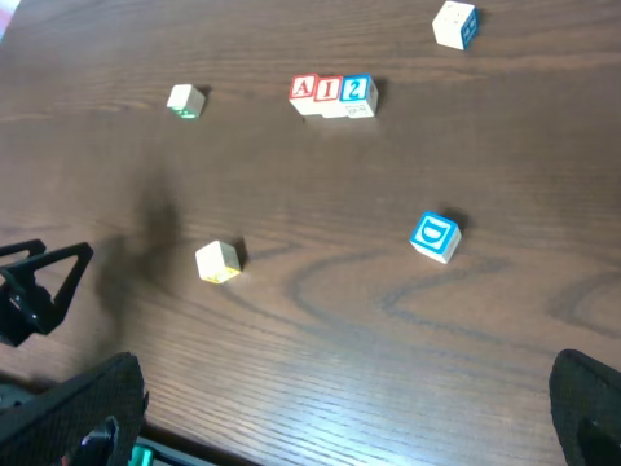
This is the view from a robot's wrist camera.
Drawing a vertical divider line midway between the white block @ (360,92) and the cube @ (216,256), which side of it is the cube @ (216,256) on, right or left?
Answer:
left
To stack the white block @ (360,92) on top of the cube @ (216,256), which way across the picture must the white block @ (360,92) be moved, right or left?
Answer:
left
